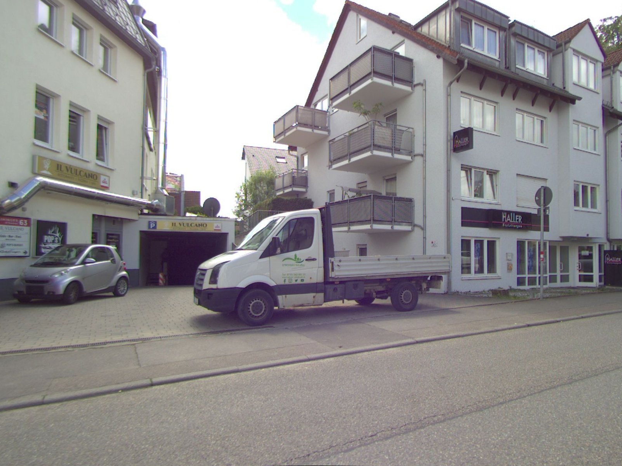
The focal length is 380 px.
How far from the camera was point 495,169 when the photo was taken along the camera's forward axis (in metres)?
15.1

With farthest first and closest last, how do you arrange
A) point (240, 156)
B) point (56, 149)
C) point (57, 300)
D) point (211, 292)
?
point (240, 156) → point (56, 149) → point (57, 300) → point (211, 292)

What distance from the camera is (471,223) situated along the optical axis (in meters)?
14.2

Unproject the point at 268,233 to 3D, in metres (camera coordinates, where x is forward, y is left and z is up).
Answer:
(7.61, 0.83, -0.02)

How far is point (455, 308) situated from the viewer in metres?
8.87

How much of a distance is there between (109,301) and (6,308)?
1989mm

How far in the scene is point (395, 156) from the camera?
579 inches

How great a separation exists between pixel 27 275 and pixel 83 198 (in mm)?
4192

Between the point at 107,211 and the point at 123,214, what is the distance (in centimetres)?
94

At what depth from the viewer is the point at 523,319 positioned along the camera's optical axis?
7.67 m

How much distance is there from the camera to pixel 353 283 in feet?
27.4

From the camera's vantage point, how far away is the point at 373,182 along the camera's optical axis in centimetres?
1704

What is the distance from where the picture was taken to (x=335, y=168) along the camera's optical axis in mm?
19954

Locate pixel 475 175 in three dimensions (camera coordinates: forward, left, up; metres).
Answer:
(14.93, -6.48, 2.18)

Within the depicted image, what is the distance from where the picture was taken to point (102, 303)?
930cm

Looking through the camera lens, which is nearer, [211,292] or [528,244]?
[211,292]

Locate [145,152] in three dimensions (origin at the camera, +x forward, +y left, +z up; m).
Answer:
(20.09, 8.56, 4.05)

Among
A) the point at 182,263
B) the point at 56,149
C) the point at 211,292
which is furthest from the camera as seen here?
the point at 182,263

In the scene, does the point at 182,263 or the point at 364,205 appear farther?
the point at 182,263

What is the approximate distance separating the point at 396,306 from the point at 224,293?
404cm

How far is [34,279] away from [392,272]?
8805mm

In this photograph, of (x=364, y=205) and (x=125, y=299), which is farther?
(x=364, y=205)

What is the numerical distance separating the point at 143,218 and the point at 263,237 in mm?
10455
